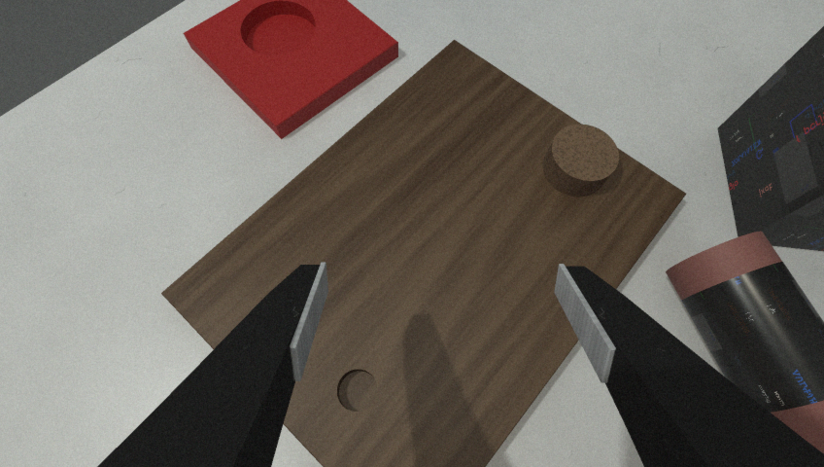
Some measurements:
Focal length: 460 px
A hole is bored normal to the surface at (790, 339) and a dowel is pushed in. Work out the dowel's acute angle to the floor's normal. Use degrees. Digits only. 19
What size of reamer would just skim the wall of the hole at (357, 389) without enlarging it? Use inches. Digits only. 0.7
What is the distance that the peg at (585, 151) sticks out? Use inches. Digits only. 0.7
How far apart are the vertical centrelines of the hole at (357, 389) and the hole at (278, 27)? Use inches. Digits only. 8.6
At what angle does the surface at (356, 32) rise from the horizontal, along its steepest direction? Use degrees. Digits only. 0
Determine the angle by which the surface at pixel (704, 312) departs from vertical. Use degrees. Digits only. 8
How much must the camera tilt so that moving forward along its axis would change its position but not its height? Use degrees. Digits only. 67
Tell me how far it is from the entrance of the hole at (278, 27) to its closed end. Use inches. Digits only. 0.4
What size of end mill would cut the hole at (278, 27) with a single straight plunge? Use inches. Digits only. 1.8
